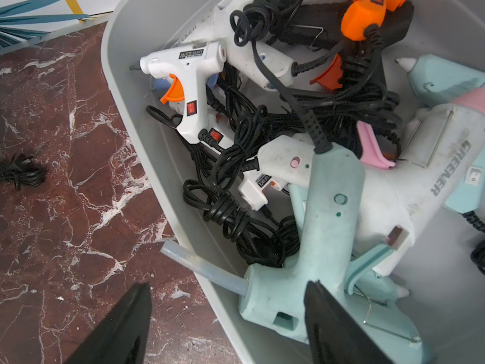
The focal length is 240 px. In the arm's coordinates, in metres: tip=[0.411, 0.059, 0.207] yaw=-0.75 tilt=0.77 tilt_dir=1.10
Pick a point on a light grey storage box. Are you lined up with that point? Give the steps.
Light grey storage box: pixel (484, 1)
Going straight down, the gripper lands at: (263, 258)
Error right in the picture ~ 0.197 m
Error up in the picture ~ 0.200 m
Picture right, in the arm's axes = (cos(yaw), sin(yaw)) = (cos(-0.75), sin(-0.75)) = (0.732, -0.682)
Picture up, in the arm's axes = (-sin(yaw), cos(yaw)) = (0.682, 0.732)
Move = error right * picture right + error up * picture up = 0.197 * (0.732, -0.682) + 0.200 * (0.682, 0.732) = (0.281, 0.012) m
Goal = tip + move = (0.411, 0.059) + (0.281, 0.012) = (0.692, 0.071) m
Length of the move = sqrt(0.281**2 + 0.012**2) = 0.281 m
Lined up (within 0.02 m)? 0.281 >= 0.02, so no
